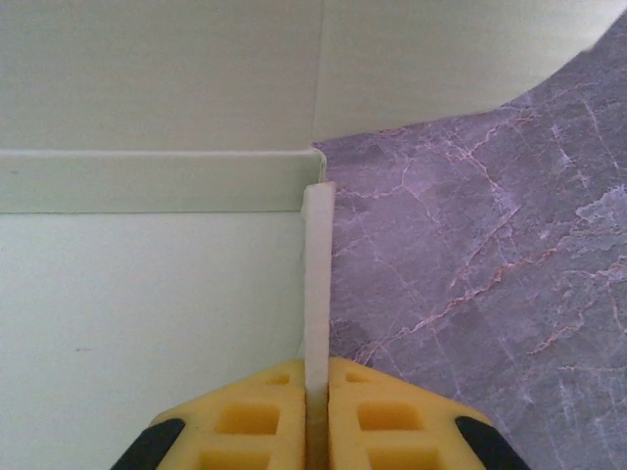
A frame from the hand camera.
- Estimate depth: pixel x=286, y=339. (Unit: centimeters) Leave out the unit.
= 11
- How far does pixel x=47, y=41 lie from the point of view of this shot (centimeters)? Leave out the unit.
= 12
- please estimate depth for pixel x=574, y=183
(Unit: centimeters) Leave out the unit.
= 13
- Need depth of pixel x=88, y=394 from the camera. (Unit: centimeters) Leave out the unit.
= 11
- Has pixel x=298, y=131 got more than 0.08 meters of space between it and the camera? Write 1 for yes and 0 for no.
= 1
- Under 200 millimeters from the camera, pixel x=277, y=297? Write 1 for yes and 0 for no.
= 1
